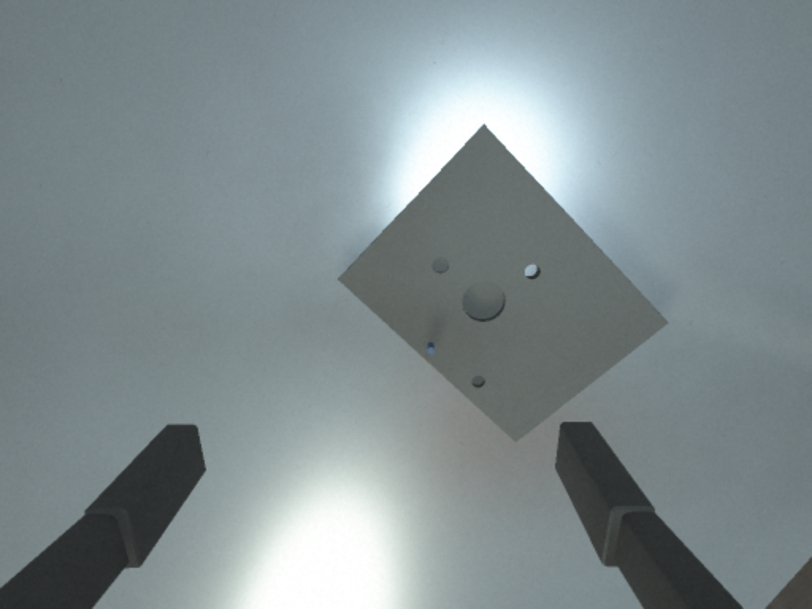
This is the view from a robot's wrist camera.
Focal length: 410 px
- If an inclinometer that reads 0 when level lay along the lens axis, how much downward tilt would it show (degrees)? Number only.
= 73
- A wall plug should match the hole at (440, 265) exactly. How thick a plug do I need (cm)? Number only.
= 1.1
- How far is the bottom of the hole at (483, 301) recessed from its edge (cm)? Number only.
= 0.6
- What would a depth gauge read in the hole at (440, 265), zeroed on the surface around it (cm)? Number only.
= 0.3
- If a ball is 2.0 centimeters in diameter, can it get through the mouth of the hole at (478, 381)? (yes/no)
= no
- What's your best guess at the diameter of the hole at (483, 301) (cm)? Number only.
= 2.9
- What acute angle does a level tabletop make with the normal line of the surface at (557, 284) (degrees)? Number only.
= 90
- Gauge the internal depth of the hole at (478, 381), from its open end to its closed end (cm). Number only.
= 0.5
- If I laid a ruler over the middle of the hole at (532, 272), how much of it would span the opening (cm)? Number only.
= 1.0
